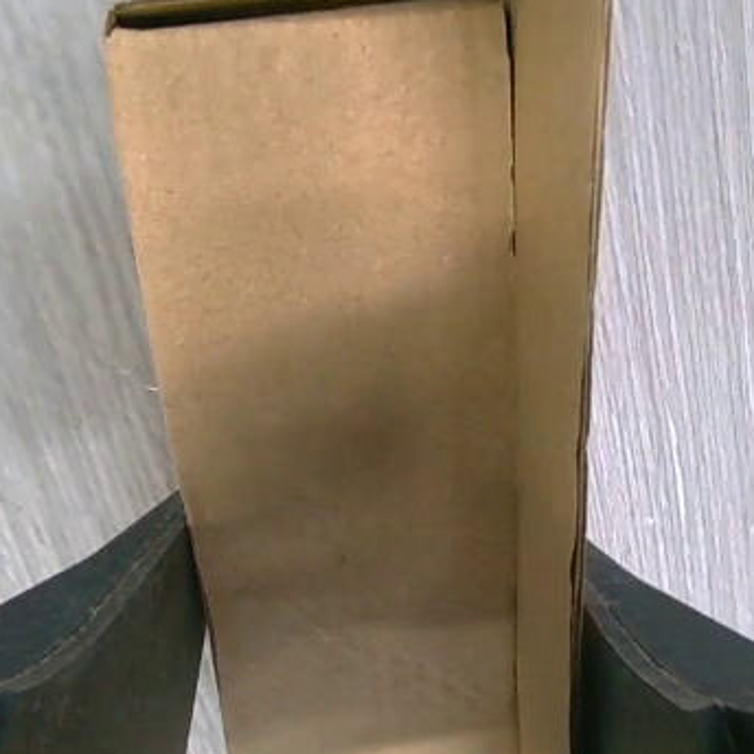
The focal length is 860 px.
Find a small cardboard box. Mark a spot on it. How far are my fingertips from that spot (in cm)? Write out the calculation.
Where the fingertips would meet: pixel (364, 517), depth: about 14.9 cm
Small cardboard box: pixel (360, 161), depth: about 10.9 cm
Ahead = object depth - fingertip depth = 10.9 - 14.9 = -4.0 cm
Right of the fingertips: about 0.0 cm
Down from the fingertips: about -5.0 cm
Distance = sqrt(ahead^2 + right^2 + down^2) = sqrt((-4.0)^2 + 0.0^2 + (-5.0)^2) = 6.4 cm
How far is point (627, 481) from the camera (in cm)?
28.2
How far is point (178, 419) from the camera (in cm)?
12.0
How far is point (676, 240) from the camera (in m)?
0.27
